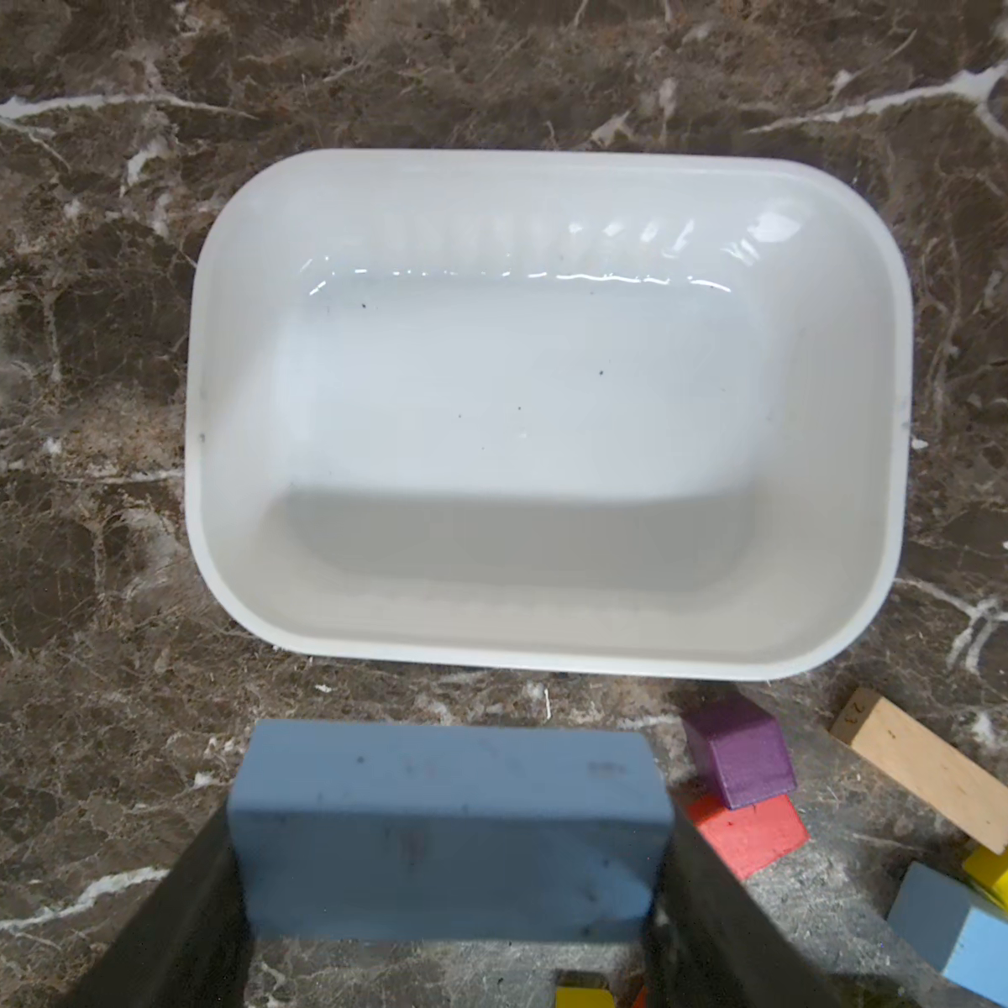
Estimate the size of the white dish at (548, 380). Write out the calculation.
Actual size: about 24.4 cm
Edge pixels: (187, 396), (908, 426)
Apparent size = sqrt((908 - 187)^2 + (426 - 396)^2) = 722 px
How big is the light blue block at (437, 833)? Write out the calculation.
Actual size: about 6.2 cm
Edge pixels: (228, 827), (667, 840)
Apparent size = sqrt((667 - 228)^2 + (840 - 827)^2) = 439 px
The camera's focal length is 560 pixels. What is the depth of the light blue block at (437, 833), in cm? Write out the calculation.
Depth = focal length * actual size / apparent size = 560 * 6.2 / 439 = 7.9 cm
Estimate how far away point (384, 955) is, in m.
0.259
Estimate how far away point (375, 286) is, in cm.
25.6
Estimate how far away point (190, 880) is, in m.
0.073
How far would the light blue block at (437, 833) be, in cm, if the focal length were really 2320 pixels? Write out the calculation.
Depth = focal length * actual size / apparent size = 2320 * 6.2 / 439 = 32.8 cm
